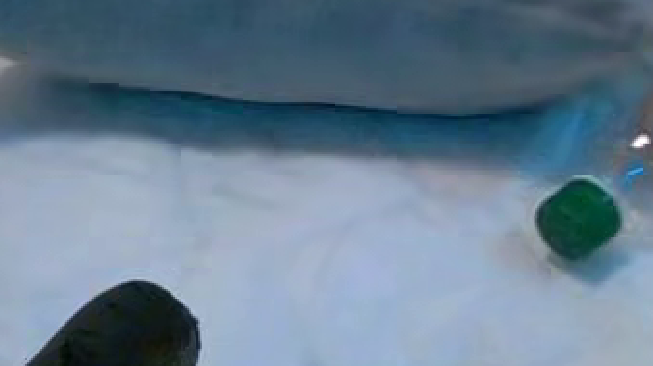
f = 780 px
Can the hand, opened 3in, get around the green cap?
yep
